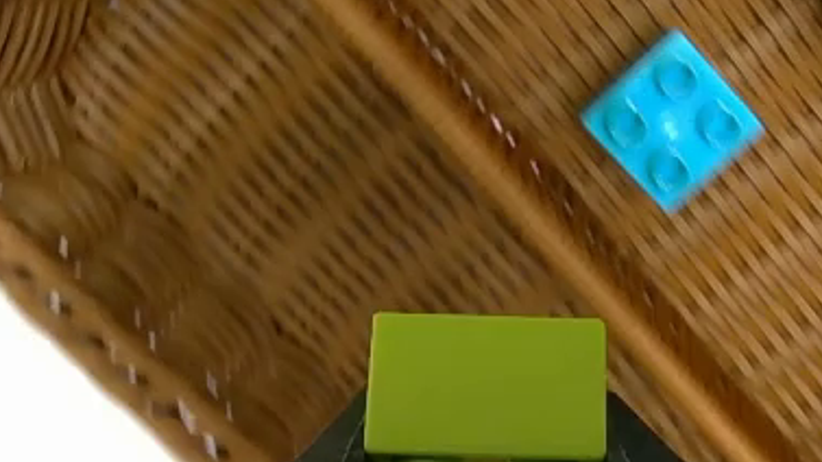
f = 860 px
### Sorting detections by x descending, would the cyan brick at pixel [672, 118] come before or after an object sitting exactly at the image centre?
a) after b) before
b) before

### Hit the wicker tray at pixel [75, 118] sideways toward the nearest side edge of the frame. Which way is that, left or right?
a) left b) right
a) left

### If the camera were level and pointing due north, would the cyan brick at pixel [672, 118] be toward the west or east?
a) east b) west
a) east

